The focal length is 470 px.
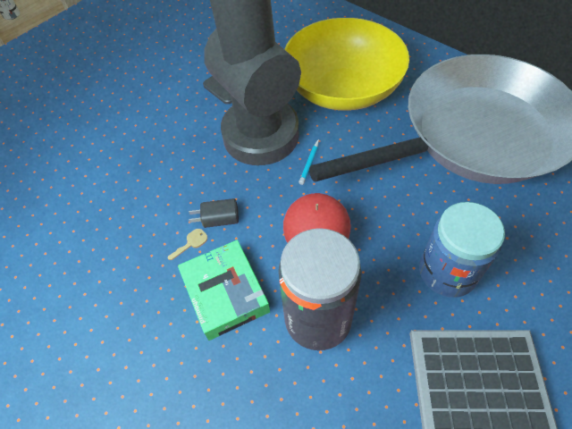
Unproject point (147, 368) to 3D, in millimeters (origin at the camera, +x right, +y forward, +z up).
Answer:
(-156, 524, -173)

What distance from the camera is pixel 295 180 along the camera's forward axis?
658 mm

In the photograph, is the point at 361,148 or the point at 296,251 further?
the point at 361,148

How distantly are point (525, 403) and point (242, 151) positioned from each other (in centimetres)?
45.0

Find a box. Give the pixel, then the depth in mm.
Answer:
(223, 290), 540 mm

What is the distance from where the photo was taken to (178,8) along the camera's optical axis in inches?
35.35

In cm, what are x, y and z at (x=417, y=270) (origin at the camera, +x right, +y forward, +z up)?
(16.3, 57.4, -6.9)

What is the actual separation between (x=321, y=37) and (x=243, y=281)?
17.74 inches

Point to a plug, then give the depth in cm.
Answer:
(217, 213), 60.4 cm

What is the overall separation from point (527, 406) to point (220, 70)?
50.5 centimetres

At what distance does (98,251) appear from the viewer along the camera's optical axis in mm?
610

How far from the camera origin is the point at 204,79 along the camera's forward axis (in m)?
0.783

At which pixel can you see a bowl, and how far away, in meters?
(348,63), 0.780 meters

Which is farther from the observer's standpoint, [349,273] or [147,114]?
[147,114]

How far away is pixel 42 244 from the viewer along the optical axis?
2.033 feet

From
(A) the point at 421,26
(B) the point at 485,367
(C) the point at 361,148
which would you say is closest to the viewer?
(B) the point at 485,367

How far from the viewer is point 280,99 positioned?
59.7 centimetres

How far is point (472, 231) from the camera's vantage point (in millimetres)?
477

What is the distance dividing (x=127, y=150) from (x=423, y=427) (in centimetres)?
54.3

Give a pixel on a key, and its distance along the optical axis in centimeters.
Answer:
(192,241), 60.7 centimeters

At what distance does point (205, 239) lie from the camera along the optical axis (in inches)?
23.92
